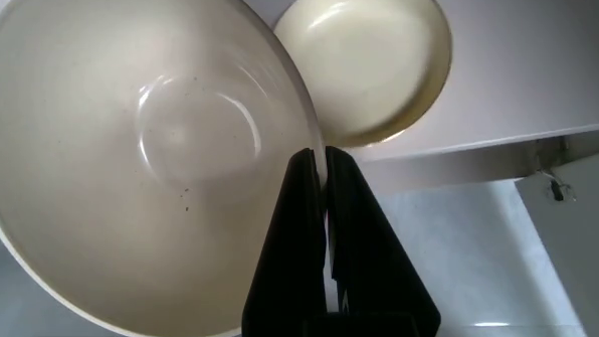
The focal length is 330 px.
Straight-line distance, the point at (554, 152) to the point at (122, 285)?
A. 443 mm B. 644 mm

A

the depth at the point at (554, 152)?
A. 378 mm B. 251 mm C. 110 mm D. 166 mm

A

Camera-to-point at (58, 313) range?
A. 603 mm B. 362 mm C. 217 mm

A

